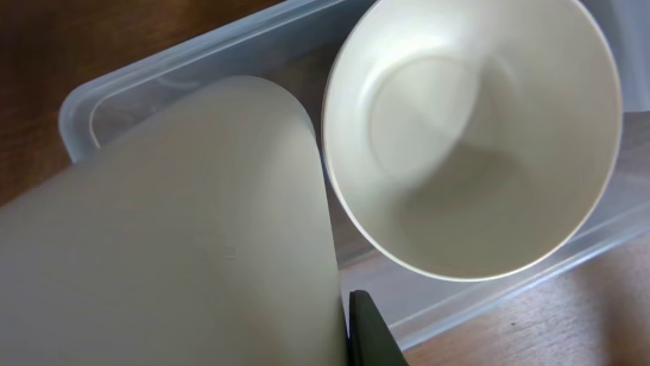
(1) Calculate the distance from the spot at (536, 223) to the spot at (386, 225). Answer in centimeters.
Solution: 9.0
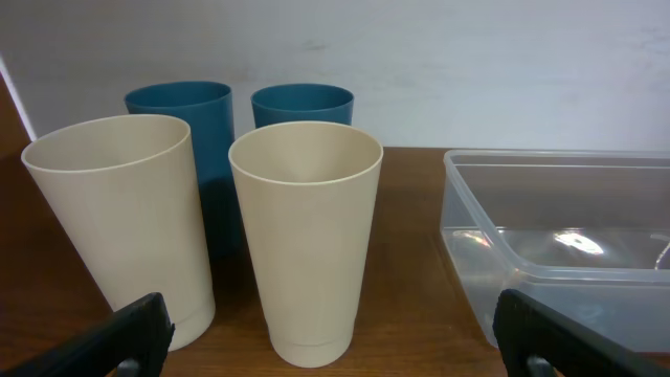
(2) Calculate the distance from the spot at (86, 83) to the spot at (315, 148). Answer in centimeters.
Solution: 55.6
